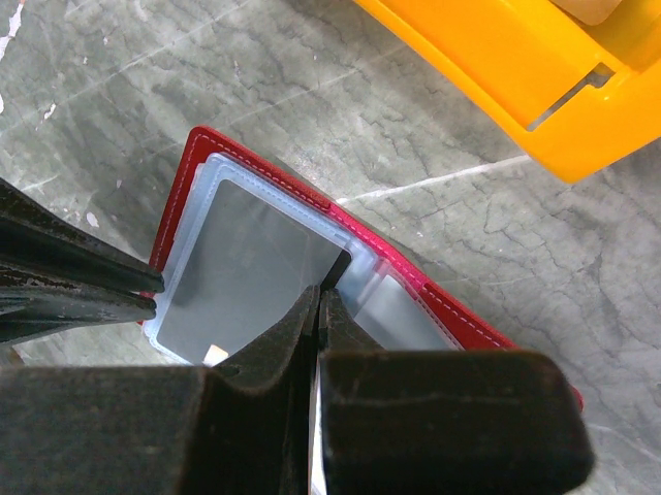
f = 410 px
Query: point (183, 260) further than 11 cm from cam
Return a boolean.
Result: true
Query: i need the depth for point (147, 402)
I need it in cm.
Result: 3.2
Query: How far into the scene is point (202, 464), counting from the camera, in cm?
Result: 3.1
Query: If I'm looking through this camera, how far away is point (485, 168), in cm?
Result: 12.3
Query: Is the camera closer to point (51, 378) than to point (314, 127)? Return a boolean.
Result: true
